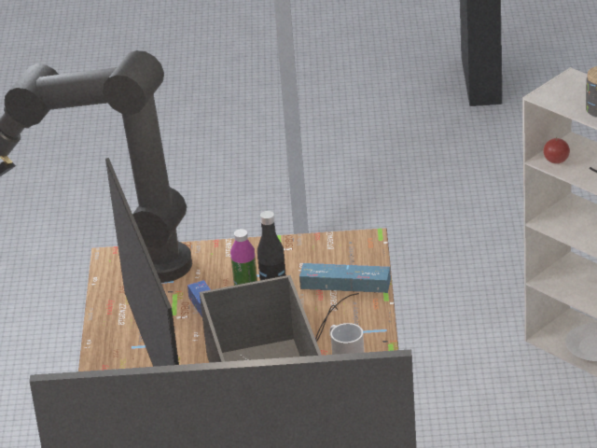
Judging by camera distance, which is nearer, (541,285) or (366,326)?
(366,326)

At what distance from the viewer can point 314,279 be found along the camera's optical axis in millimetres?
4673

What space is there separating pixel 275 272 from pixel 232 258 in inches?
4.44

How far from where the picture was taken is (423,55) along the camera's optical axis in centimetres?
719.1

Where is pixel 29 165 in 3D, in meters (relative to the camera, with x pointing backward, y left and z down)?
(-6.773, 0.879, -0.191)

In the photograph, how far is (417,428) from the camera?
18.173 feet

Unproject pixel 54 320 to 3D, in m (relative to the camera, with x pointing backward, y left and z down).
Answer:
(-6.056, 0.713, 0.282)

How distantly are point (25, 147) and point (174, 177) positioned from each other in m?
0.564

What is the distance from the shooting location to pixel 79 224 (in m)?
6.466

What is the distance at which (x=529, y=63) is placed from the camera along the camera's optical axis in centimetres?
709.9

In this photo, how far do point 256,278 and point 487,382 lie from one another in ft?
3.969

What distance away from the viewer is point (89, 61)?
732.2 cm

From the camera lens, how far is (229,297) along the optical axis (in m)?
4.439

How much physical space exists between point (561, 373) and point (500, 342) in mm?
220

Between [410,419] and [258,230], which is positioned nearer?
[410,419]

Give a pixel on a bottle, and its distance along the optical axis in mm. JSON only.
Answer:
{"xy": [242, 259], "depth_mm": 4629}

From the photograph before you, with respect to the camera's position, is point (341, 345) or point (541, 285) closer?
point (341, 345)

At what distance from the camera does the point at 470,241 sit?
20.486ft
